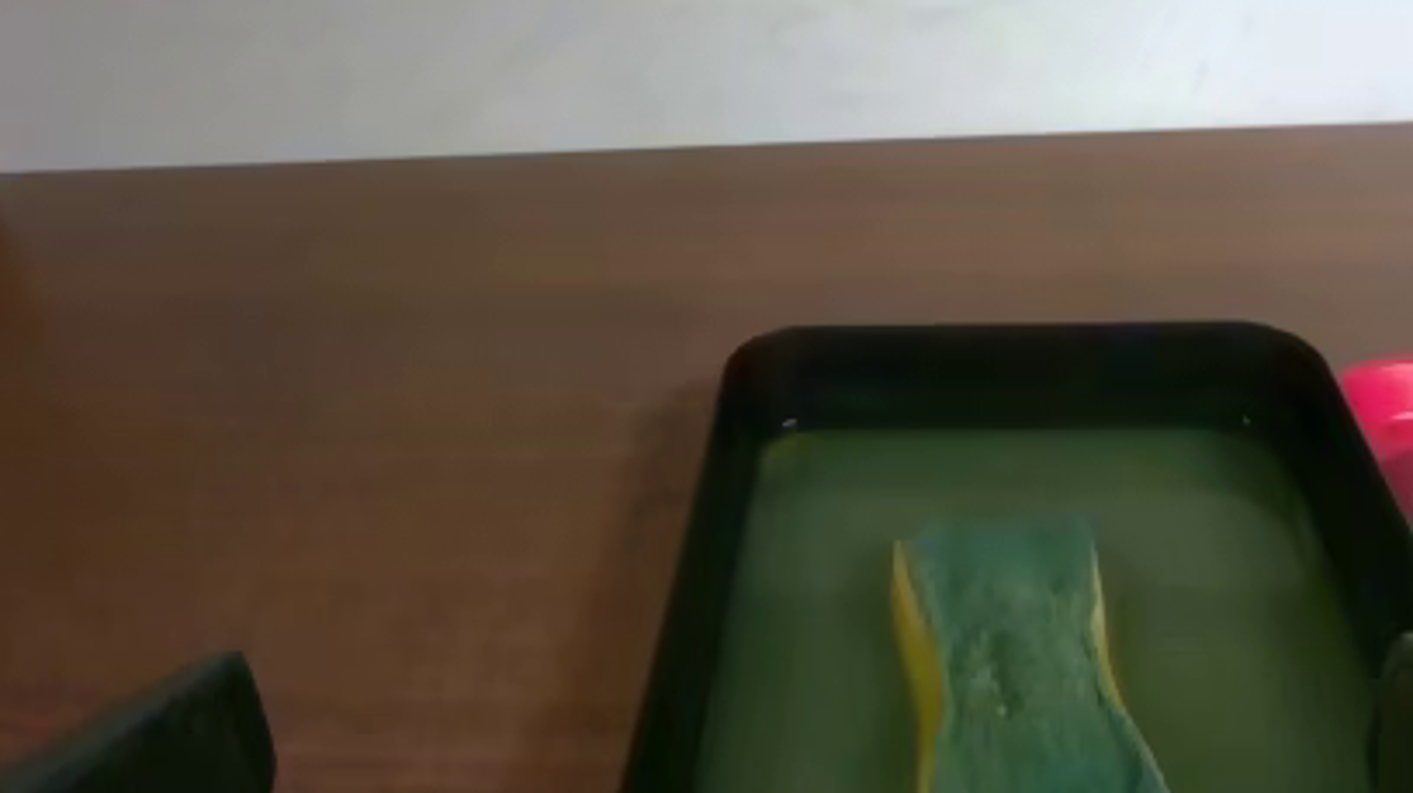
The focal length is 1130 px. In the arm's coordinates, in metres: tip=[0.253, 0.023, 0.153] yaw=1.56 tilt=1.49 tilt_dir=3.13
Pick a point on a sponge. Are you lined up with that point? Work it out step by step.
Sponge: pixel (1026, 697)
Where the gripper would land if lowered vertically: below the image
Gap right in the image: about 0.039 m
Gap up in the image: about 0.112 m
Image right, in the arm's axes = (cos(yaw), sin(yaw)) = (cos(1.56), sin(1.56)) = (0.011, 1.000)
Image up, in the arm's axes = (-sin(yaw), cos(yaw)) = (-1.000, 0.011)
Move = gap right * image right + gap up * image up = 0.039 * (0.011, 1.000) + 0.112 * (-1.000, 0.011) = (-0.112, 0.040) m
Target = tip + move = (0.253, 0.023) + (-0.112, 0.040) = (0.141, 0.063) m
Distance to move = sqrt((-0.112)^2 + 0.040^2) = 0.119 m
Lined up (within 0.02 m)? 0.119 >= 0.02, so no
